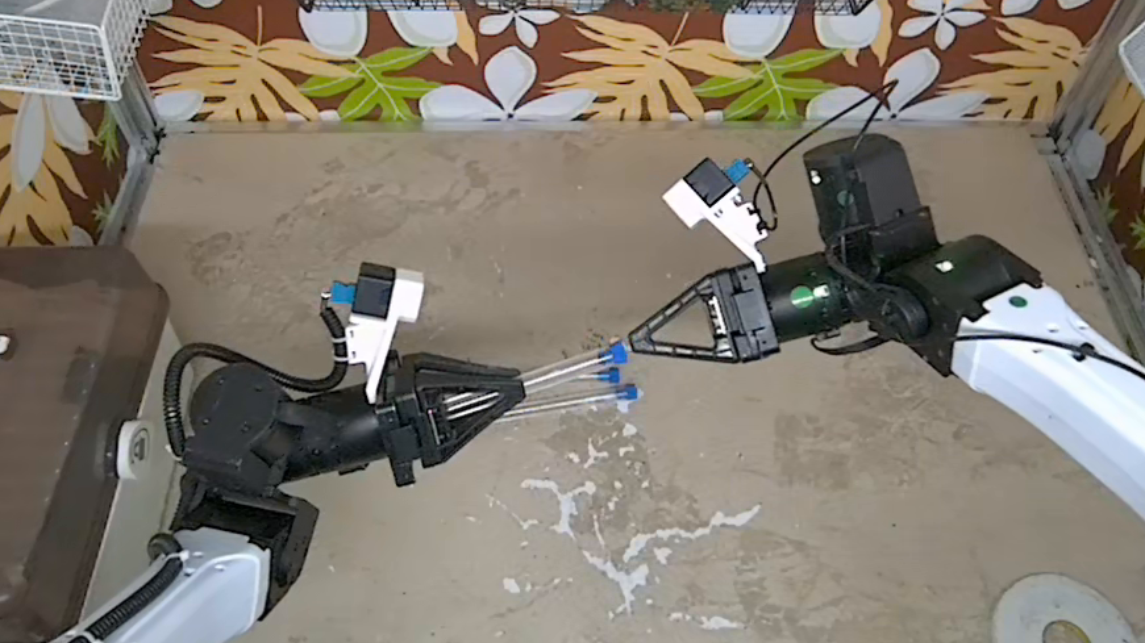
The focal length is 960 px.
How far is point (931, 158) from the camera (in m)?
1.218
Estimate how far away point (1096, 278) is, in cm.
111.6
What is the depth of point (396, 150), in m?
1.211
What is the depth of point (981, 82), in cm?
121.0
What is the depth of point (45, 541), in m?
0.707
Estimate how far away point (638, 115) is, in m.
1.264
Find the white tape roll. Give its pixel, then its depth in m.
(1056, 635), 0.840 m
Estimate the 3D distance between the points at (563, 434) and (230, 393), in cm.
42.0
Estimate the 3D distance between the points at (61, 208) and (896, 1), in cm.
98.7
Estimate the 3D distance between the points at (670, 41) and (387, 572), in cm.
67.9
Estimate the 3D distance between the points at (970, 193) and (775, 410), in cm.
42.3
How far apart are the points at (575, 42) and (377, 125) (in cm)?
29.3
